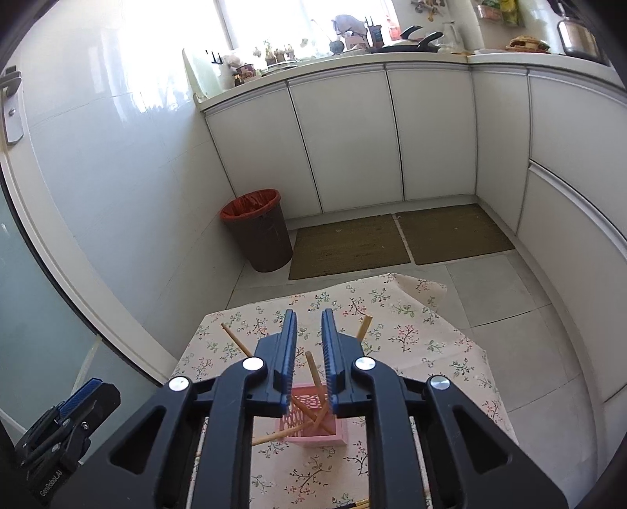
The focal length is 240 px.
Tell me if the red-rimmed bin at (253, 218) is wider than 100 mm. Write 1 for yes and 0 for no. 1
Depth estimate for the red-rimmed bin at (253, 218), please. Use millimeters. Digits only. 877
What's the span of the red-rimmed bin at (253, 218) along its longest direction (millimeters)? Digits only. 366
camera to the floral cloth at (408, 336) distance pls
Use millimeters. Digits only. 388
